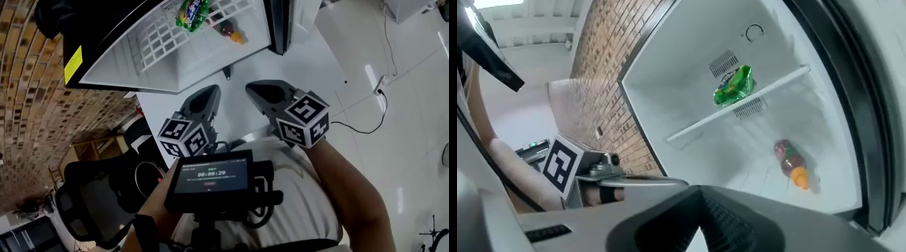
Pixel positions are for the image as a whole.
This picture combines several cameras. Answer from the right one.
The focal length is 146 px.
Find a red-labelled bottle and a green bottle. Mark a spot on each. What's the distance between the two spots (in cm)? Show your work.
Red-labelled bottle: pixel (791, 162), depth ≈ 26.0 cm
Green bottle: pixel (732, 85), depth ≈ 26.1 cm
Offset in the image plane ≈ 19.6 cm
Depth offset = 26.1 - 26.0 = 0.1 cm
Straight-line distance = sqrt(offset in the image plane^2 + depth offset^2) = sqrt(19.6^2 + 0.1^2) = 19.6 cm
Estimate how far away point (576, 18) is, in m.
1.19
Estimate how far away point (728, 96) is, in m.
0.26
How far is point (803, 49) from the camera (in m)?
0.14
